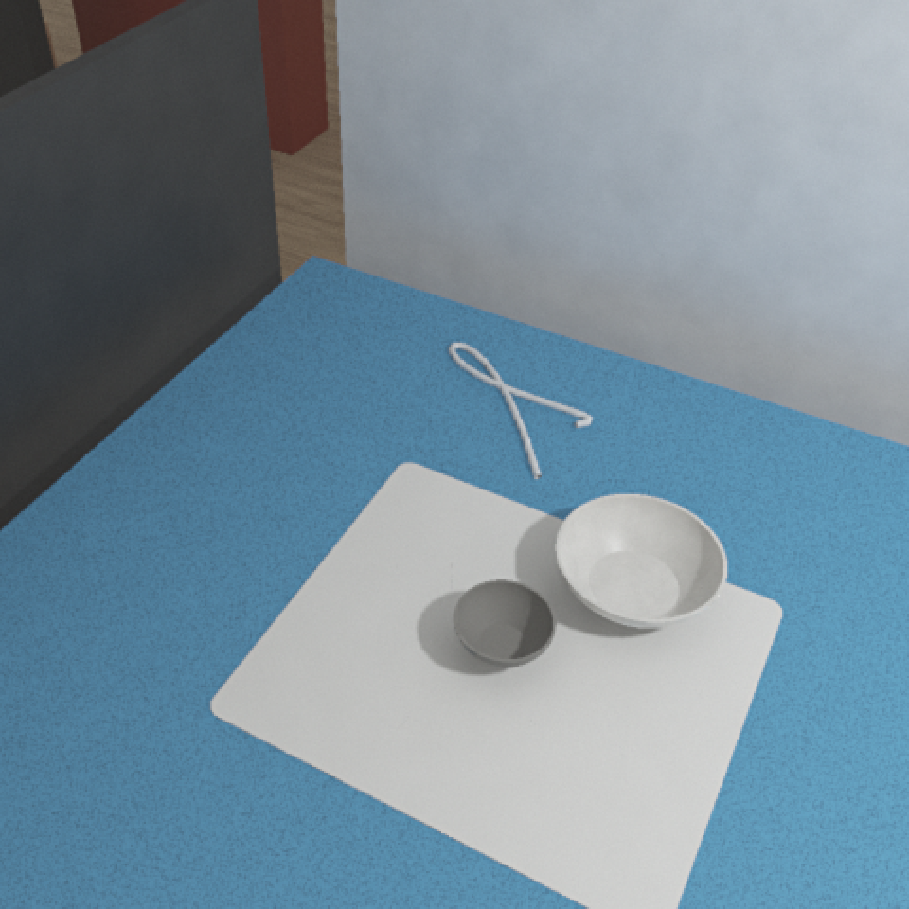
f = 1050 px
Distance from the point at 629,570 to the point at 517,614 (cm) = 11.6
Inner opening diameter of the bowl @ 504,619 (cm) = 7.7
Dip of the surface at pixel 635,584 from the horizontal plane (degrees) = 0
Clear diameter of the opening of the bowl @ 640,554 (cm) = 13.5
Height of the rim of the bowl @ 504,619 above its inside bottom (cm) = 3.0
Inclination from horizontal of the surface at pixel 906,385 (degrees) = 90
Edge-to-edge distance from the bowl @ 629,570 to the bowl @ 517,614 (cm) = 2.3
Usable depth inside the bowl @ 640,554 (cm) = 3.9
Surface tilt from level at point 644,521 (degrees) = 52
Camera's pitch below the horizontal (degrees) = 43
